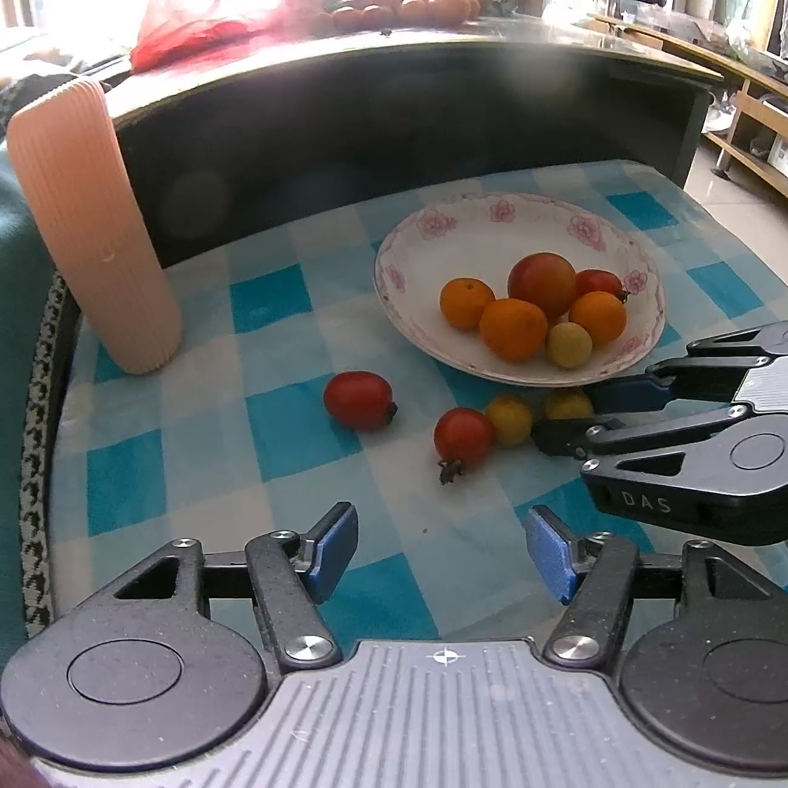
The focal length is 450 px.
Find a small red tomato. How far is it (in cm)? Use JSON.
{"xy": [356, 400], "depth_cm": 22.2}
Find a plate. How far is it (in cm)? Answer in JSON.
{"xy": [477, 236], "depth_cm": 31.7}
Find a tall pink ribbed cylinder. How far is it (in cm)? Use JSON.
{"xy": [77, 217], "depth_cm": 15.5}
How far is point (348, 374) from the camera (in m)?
0.227
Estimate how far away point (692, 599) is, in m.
0.068
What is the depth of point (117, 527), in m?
0.192
